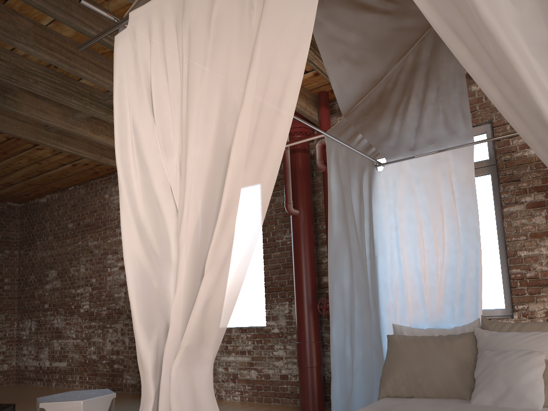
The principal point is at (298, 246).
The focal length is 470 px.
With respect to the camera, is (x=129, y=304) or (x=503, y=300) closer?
(x=503, y=300)

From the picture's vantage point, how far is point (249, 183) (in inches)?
50.9

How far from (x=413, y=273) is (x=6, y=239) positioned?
27.4 feet

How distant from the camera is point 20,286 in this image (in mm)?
8835

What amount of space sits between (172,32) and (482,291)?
3691 mm

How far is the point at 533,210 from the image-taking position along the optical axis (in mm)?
4068

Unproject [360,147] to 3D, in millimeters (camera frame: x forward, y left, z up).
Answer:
(3230, -428, 677)

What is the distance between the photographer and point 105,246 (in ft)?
24.5

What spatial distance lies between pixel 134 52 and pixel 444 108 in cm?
202

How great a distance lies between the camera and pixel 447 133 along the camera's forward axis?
3127 millimetres

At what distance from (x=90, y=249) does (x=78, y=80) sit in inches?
141

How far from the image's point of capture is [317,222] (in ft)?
17.4

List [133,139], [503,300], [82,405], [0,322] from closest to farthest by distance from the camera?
1. [133,139]
2. [82,405]
3. [503,300]
4. [0,322]

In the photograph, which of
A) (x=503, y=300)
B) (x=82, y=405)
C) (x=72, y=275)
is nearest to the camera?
(x=82, y=405)

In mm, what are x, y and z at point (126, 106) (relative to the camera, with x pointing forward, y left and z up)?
(1564, 568, 462)

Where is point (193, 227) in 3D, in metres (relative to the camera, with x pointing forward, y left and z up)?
(1.35, 0.30, 0.05)

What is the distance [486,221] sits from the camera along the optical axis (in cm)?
437

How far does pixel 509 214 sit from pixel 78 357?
22.0 ft

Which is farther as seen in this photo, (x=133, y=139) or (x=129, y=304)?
(x=129, y=304)

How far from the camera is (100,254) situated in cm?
750

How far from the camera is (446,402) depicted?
2654 mm

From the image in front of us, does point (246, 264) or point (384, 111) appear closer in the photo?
point (246, 264)

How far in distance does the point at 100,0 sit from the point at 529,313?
429cm
